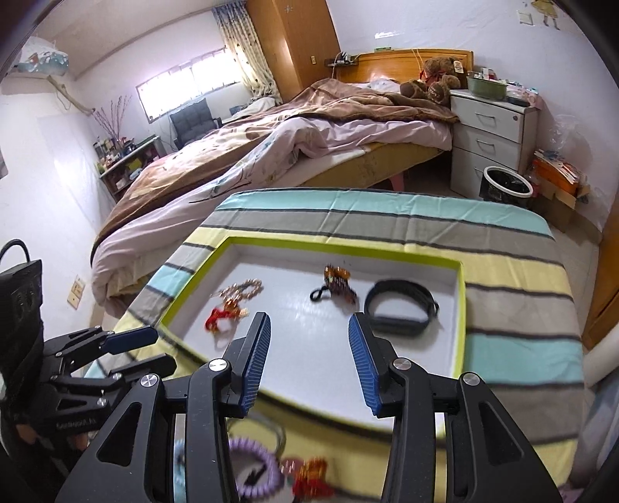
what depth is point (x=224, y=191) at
Estimated at 0.651 m.
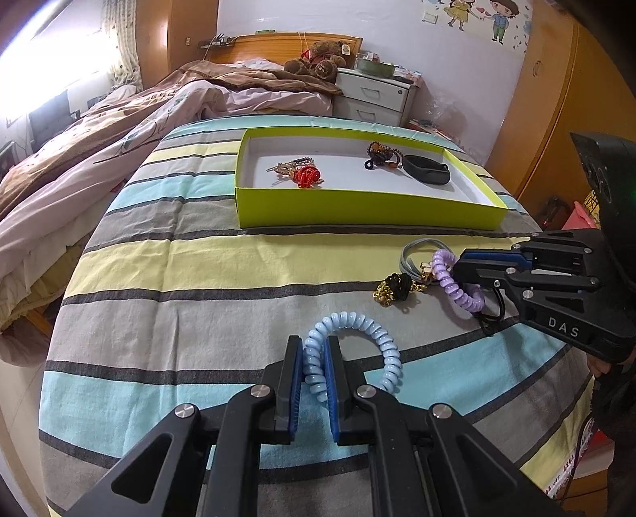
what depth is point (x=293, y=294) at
Estimated at 0.146 m.
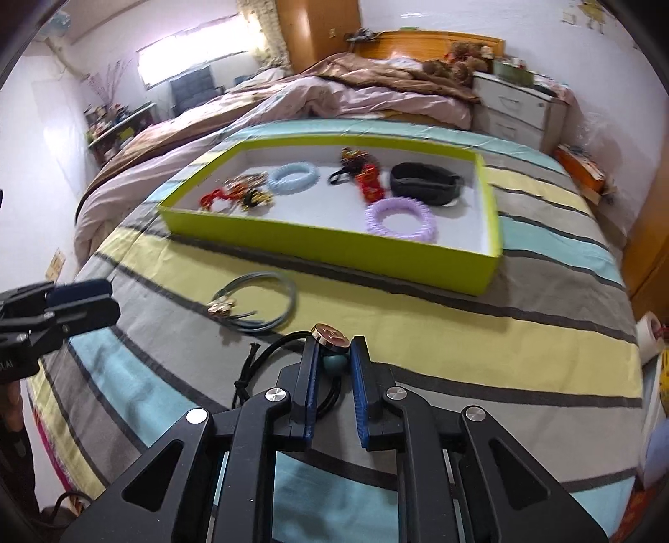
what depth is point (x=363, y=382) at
Estimated at 0.084 m.
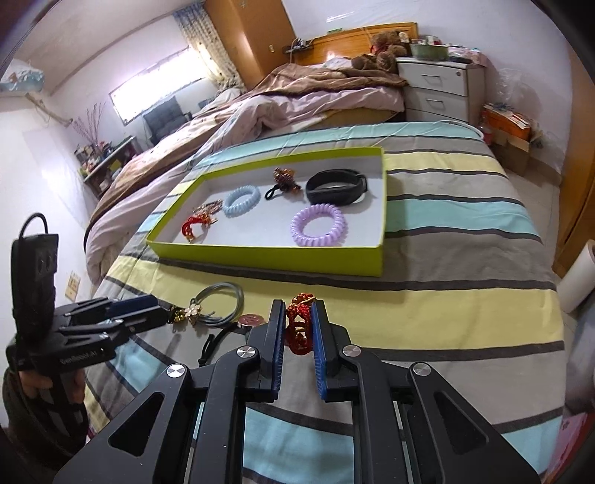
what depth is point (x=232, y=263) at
Estimated at 0.211 m.
